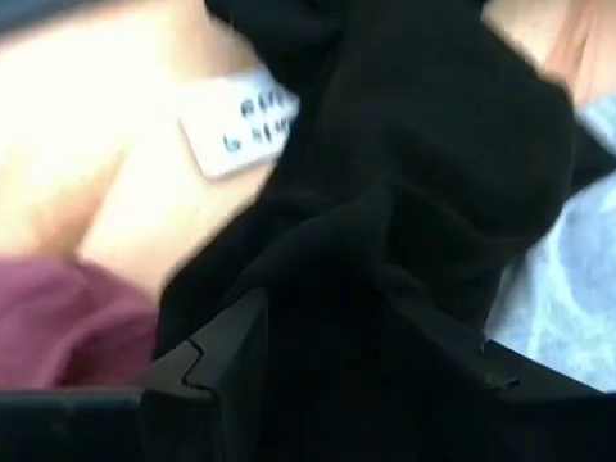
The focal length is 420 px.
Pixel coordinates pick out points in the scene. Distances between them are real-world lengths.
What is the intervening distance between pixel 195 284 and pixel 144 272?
1.38 inches

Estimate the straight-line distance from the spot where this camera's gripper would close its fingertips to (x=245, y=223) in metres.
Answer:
0.030

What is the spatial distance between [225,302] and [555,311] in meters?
0.098

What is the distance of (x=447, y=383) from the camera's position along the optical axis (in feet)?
0.232

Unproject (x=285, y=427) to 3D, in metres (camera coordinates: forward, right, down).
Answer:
(0.103, -0.006, 0.049)

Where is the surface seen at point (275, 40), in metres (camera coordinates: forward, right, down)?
(0.132, -0.011, -0.061)

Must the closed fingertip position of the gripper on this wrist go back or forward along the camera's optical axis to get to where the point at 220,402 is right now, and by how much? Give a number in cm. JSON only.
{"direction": "back", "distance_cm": 5.3}

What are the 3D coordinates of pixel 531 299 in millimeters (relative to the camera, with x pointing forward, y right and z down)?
(129, 67, 21)

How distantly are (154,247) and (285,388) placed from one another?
0.067 meters

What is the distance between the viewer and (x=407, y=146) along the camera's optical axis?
0.108 metres

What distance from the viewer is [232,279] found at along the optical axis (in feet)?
0.354

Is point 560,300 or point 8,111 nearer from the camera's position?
point 560,300

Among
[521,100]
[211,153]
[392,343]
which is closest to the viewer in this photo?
[392,343]

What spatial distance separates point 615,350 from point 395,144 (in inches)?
3.50

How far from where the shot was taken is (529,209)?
0.108 meters

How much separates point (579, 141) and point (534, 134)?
15mm

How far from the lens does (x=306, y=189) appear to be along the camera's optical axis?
0.387 ft

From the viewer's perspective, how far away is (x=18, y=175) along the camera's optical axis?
143mm

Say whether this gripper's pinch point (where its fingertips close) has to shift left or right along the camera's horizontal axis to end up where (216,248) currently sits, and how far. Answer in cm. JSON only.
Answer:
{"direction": "left", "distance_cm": 2.8}

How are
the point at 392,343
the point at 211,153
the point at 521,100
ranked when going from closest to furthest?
1. the point at 392,343
2. the point at 521,100
3. the point at 211,153

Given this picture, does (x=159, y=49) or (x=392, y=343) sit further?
(x=159, y=49)

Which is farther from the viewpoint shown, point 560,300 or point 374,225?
point 560,300

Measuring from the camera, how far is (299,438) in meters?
0.103

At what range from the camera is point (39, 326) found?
0.351 feet

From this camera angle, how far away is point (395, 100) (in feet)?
0.375

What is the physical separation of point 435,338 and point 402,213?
0.037 m

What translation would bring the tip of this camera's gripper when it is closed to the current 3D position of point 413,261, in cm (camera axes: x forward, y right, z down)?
(-0.3, 2.4, -1.2)
